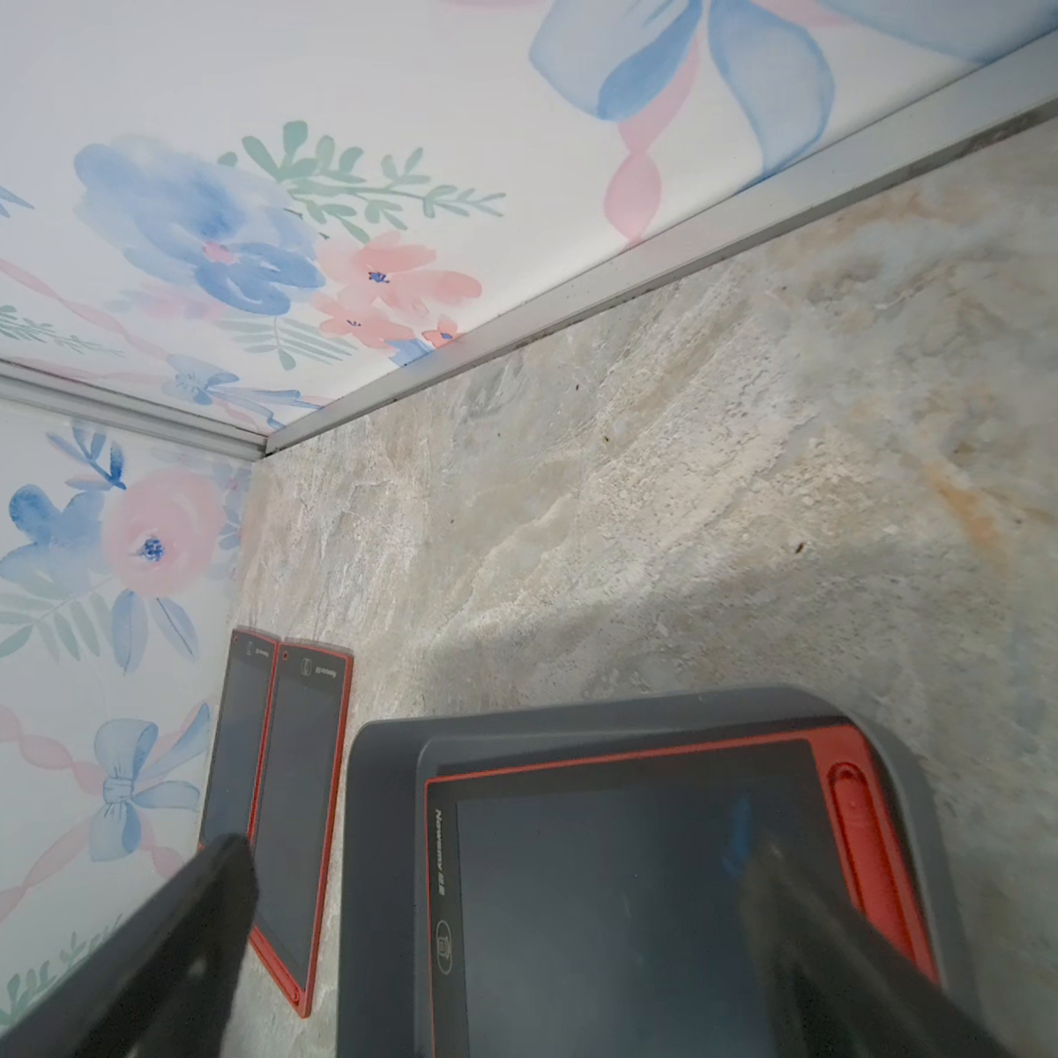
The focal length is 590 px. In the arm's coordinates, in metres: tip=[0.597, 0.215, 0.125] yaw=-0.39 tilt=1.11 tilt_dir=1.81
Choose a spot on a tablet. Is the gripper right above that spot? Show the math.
Tablet: pixel (290, 828)
Spot straight below the gripper: (836, 821)
Offset right in the image: about -0.422 m
Offset up in the image: about -0.033 m
Image right, in the arm's axes = (cos(yaw), sin(yaw)) = (cos(-0.39), sin(-0.39)) = (0.925, -0.380)
Image up, in the arm's axes = (-sin(yaw), cos(yaw)) = (0.380, 0.925)
Move = offset right * image right + offset up * image up = -0.422 * (0.925, -0.380) + (-0.033) * (0.380, 0.925) = (-0.403, 0.130) m
Target = tip + move = (0.597, 0.215) + (-0.403, 0.130) = (0.194, 0.345) m
Length of the move = sqrt((-0.403)^2 + 0.130^2) = 0.423 m
Lined up (within 0.02 m)? 0.423 >= 0.02, so no
